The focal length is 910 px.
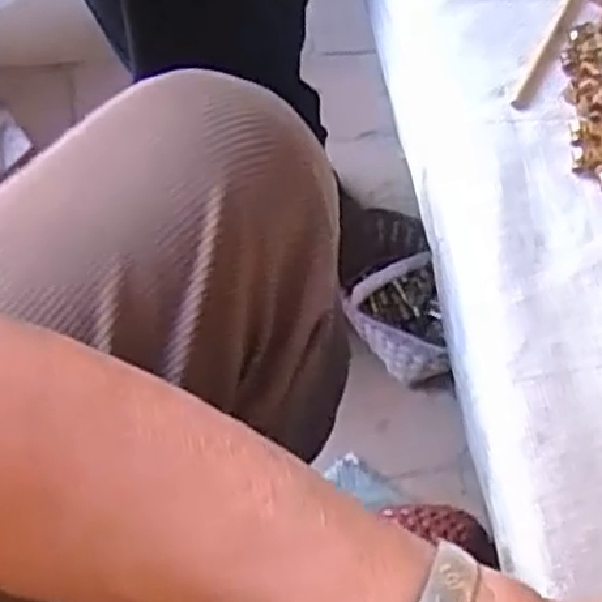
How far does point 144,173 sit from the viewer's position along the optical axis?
0.367 meters

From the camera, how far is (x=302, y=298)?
38.4 cm

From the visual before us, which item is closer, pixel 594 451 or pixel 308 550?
pixel 308 550

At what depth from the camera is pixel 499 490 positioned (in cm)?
37.2

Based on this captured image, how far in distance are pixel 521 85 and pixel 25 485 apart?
0.998ft

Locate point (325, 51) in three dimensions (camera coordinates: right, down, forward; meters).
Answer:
(0.027, -0.273, 0.985)

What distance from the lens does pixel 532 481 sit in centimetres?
36.5

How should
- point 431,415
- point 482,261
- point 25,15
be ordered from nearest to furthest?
1. point 482,261
2. point 431,415
3. point 25,15

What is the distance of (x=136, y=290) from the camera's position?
0.360 metres

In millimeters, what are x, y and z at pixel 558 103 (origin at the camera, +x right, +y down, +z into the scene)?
(129, -99, 442)

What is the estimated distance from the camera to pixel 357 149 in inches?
37.25

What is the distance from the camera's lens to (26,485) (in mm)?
268

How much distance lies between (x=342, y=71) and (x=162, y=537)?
2.583 ft

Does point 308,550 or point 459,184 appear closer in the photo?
point 308,550

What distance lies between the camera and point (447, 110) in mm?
439

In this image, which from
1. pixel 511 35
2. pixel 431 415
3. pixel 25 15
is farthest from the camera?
pixel 25 15

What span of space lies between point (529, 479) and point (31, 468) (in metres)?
0.195

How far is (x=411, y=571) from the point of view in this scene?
0.932 feet

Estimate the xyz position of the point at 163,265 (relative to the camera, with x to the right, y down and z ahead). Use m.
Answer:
(-0.052, -0.014, 0.357)

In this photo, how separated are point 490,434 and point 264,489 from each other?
136mm

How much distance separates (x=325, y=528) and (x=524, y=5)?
315 millimetres

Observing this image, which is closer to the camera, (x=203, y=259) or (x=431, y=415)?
(x=203, y=259)
